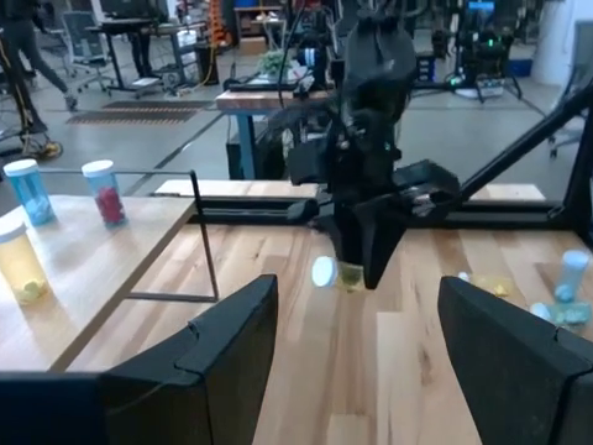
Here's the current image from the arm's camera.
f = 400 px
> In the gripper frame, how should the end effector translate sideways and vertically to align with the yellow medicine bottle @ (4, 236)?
You'd move 23.0 centimetres left and 4.3 centimetres down.
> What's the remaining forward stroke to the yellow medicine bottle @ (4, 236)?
About 15.1 centimetres.
